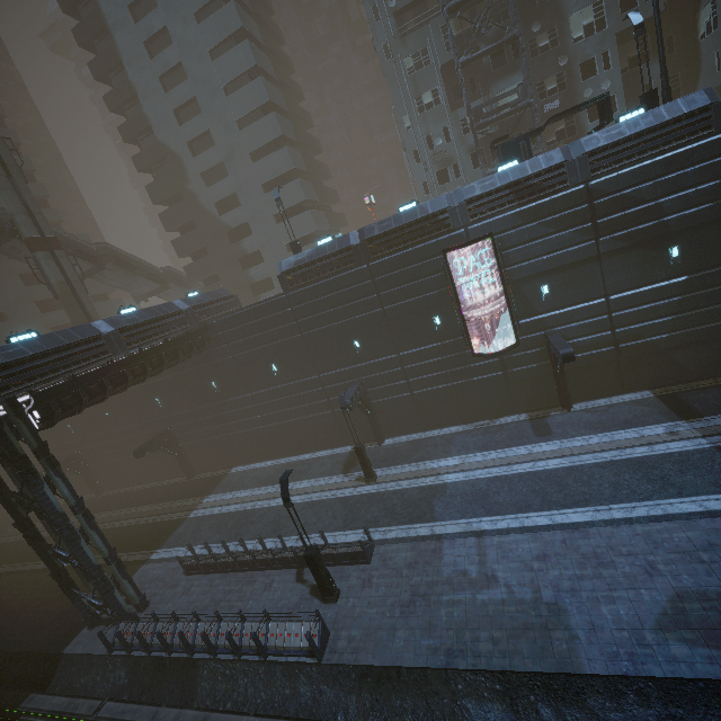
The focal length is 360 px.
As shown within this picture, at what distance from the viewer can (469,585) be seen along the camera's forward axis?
524 inches

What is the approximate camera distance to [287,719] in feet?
38.0

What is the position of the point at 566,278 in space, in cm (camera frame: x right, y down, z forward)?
(1130, -449, 1981)

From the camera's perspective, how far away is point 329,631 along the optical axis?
13.5 metres

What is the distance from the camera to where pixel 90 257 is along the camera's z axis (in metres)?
33.2

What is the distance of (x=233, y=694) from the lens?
43.9 ft

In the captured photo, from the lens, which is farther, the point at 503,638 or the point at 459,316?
the point at 459,316

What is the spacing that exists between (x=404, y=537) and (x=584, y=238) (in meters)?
17.6

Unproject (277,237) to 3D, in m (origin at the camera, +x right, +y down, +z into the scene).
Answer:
(-8.61, -12.82, 37.47)

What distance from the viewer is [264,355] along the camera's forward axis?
26.0 metres

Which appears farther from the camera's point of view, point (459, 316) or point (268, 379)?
point (268, 379)

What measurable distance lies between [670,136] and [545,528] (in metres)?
18.8

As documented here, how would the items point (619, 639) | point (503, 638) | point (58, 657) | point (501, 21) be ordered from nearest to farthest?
point (619, 639), point (503, 638), point (58, 657), point (501, 21)

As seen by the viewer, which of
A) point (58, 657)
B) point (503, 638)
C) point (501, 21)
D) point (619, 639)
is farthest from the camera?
point (501, 21)

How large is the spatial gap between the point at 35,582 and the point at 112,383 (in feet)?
56.1

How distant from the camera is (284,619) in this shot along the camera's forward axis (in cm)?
1472

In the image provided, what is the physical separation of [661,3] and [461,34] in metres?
13.6

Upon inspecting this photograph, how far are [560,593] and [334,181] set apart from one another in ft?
209

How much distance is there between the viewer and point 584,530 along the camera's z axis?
1377cm

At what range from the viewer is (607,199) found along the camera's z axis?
18.0 meters

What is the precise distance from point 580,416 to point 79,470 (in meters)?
42.5

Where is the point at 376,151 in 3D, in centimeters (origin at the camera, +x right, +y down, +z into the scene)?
(281, -3589, 6191)

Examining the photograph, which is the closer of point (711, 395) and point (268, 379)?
point (711, 395)
